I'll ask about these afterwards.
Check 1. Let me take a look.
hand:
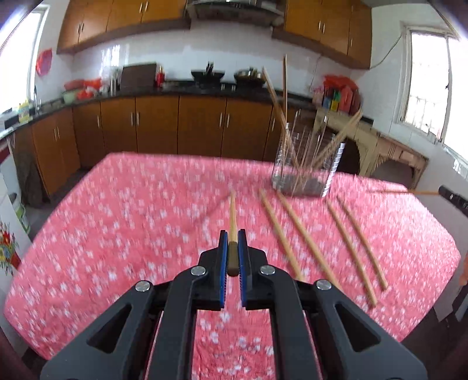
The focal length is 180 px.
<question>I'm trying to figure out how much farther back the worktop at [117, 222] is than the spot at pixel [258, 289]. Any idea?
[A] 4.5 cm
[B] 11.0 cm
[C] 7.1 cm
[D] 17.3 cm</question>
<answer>D</answer>
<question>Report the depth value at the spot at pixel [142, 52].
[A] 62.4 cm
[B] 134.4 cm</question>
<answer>B</answer>
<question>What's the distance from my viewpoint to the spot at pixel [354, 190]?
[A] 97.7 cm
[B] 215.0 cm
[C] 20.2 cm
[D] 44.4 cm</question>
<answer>D</answer>
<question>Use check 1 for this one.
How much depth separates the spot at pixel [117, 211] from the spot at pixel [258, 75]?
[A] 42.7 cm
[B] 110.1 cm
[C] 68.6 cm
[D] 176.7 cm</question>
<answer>B</answer>
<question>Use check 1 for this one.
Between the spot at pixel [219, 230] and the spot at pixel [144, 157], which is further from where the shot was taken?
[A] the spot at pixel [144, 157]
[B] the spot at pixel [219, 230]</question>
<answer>A</answer>
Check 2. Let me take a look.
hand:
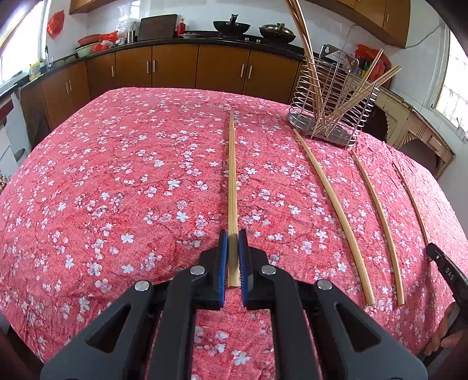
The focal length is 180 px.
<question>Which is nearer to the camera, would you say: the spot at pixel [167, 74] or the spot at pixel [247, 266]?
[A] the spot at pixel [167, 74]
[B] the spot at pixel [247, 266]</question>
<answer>B</answer>
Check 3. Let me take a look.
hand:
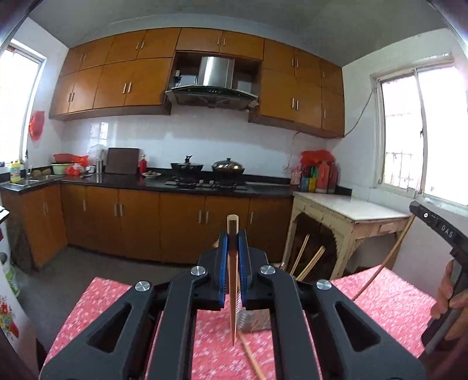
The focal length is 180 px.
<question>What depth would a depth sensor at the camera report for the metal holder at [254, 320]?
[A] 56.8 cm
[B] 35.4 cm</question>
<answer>B</answer>
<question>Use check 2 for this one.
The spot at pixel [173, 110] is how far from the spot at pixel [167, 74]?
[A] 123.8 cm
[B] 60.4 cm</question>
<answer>A</answer>
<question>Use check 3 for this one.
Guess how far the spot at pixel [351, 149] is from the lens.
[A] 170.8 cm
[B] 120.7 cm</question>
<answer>A</answer>
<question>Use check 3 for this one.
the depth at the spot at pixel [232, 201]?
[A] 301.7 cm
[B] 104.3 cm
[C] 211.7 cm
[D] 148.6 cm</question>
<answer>D</answer>
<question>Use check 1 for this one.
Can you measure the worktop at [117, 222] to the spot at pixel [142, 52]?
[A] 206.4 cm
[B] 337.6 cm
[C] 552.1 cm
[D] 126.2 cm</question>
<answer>A</answer>
